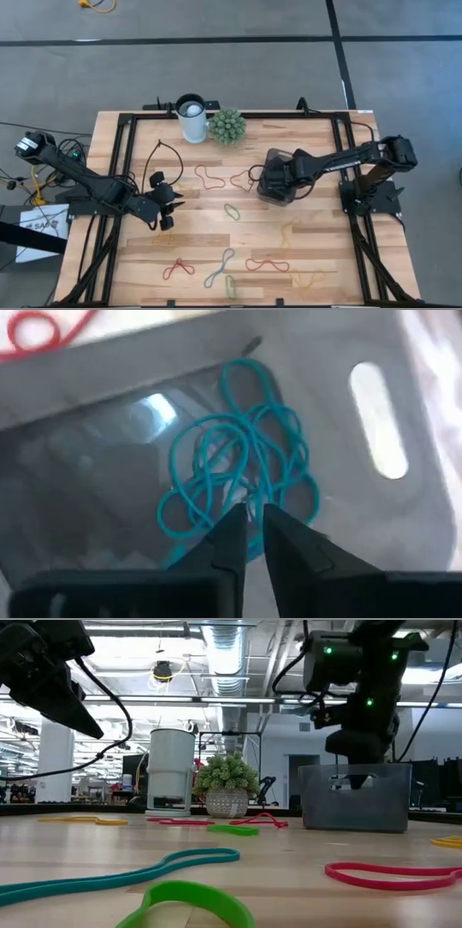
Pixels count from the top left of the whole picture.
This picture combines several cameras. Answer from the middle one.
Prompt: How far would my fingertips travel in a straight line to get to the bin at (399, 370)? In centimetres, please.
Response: 19.0 centimetres.

